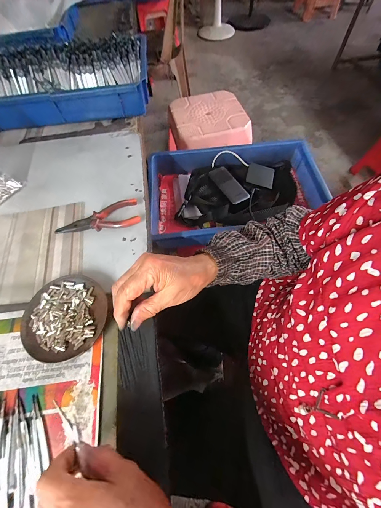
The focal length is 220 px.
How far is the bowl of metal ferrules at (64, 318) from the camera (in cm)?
31.2
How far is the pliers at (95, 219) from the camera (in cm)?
39.7
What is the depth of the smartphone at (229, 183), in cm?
59.2
